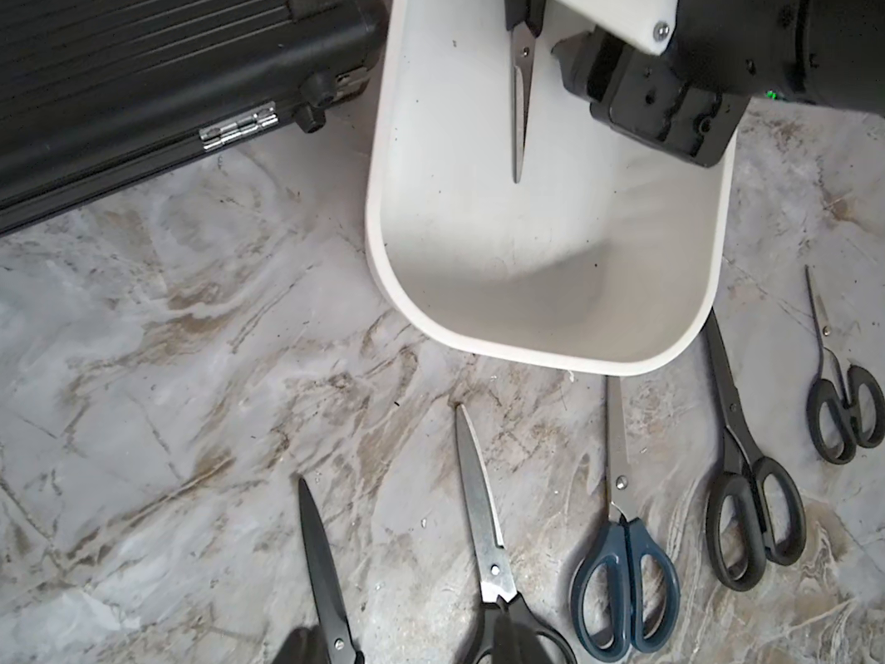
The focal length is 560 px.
hand lateral shift for the blue-grey scissors located at x=626, y=543 ... right: 4.5 inches
the blue-grey scissors located at x=626, y=543 ahead of fingertips along the approach axis ... 6.3 inches
